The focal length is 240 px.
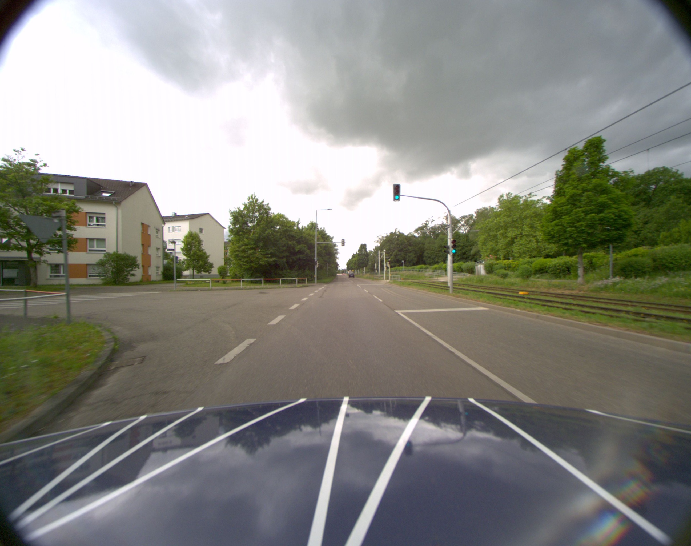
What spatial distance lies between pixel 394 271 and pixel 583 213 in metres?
61.7

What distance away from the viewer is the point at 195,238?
141 ft

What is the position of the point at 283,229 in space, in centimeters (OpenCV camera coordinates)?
(-871, -640, 3345)

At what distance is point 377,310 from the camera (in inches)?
397

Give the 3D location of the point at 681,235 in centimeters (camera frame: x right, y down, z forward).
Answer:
(4217, -505, 3054)

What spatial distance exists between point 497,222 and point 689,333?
58.6 m

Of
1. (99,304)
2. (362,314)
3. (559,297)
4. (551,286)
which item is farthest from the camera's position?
(551,286)

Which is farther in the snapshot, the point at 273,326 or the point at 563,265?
the point at 563,265

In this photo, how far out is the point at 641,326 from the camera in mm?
6463

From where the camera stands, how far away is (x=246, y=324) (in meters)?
8.09

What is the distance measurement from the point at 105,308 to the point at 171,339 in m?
8.72

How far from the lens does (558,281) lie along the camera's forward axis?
2241cm

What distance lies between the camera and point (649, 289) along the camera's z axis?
12.4 metres

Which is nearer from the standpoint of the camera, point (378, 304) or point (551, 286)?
point (378, 304)

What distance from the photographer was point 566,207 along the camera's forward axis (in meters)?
16.0

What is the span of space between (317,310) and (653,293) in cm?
1671

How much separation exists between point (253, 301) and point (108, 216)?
2452 cm

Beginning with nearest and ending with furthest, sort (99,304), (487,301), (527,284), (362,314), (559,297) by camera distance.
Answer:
(362,314) < (487,301) < (99,304) < (559,297) < (527,284)

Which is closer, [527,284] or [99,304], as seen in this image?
[99,304]

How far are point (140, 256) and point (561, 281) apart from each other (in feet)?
148

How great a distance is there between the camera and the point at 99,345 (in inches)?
225

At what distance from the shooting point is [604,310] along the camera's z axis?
933 cm

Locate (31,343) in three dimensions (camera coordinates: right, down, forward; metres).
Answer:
(-6.78, 1.45, 5.22)
